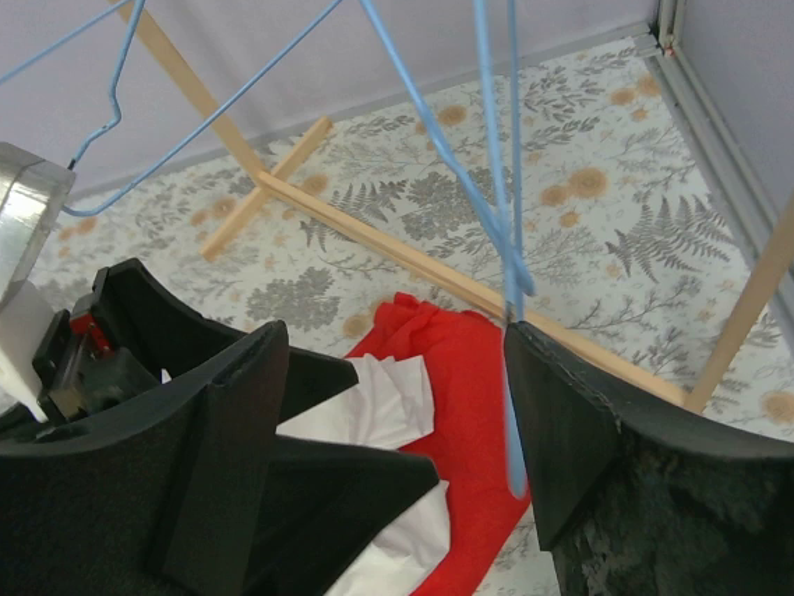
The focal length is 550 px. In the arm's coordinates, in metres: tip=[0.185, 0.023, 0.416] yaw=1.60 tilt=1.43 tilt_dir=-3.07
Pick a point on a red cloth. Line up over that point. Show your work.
Red cloth: pixel (459, 345)
Where the gripper would land: (522, 518)
Offset right in the picture ~ -0.043 m
Offset up in the picture ~ 0.162 m
Picture right, in the arm's axes = (cos(yaw), sin(yaw)) = (cos(1.60), sin(1.60)) = (-0.029, 1.000)
Picture up, in the arm's axes = (-sin(yaw), cos(yaw)) = (-1.000, -0.029)
Move = offset right * picture right + offset up * picture up = -0.043 * (-0.029, 1.000) + 0.162 * (-1.000, -0.029) = (-0.161, -0.048) m
Target = tip + move = (0.185, 0.023) + (-0.161, -0.048) = (0.024, -0.025) m
Length of the move = sqrt((-0.161)**2 + (-0.048)**2) = 0.168 m
Already lined up (within 0.02 m)? 0.168 >= 0.02, so no
